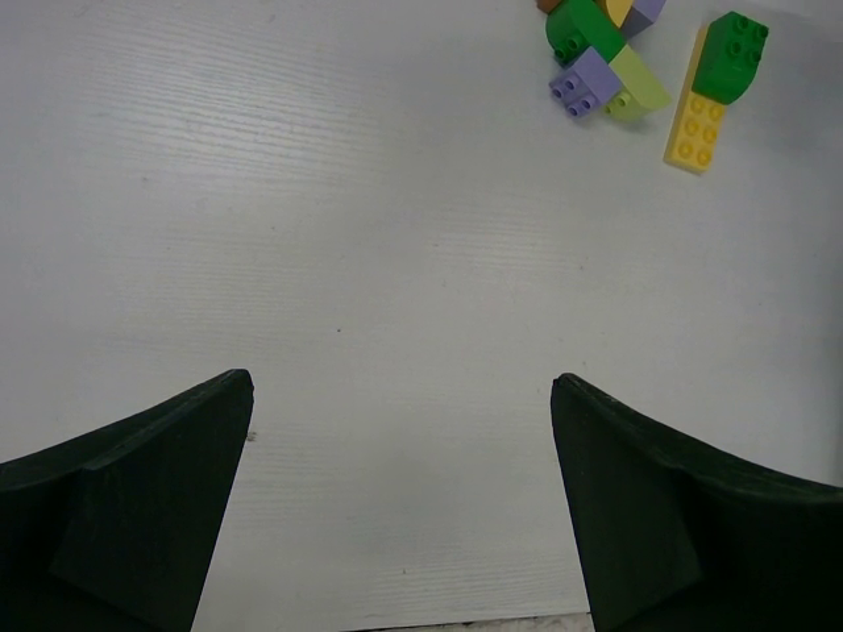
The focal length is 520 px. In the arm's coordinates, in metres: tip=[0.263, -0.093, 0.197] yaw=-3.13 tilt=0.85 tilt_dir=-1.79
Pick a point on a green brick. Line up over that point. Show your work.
Green brick: pixel (735, 40)
Going straight down, the gripper lands at: (336, 332)
Gap right in the image ≈ 0.256 m
Gap up in the image ≈ 0.191 m
Image right, in the arm's axes = (cos(yaw), sin(yaw)) = (cos(-3.13), sin(-3.13)) = (-1.000, -0.012)
Image up, in the arm's axes = (-sin(yaw), cos(yaw)) = (0.012, -1.000)
Move = gap right × image right + gap up × image up = 0.256 × (-1.000, -0.012) + 0.191 × (0.012, -1.000) = (-0.254, -0.194) m
Target = tip + move = (0.263, -0.093) + (-0.254, -0.194) = (0.009, -0.287) m
Length of the move = √((-0.254)² + (-0.194)²) = 0.320 m
Lined up already (within 0.02 m)? 0.320 ≥ 0.02, so no
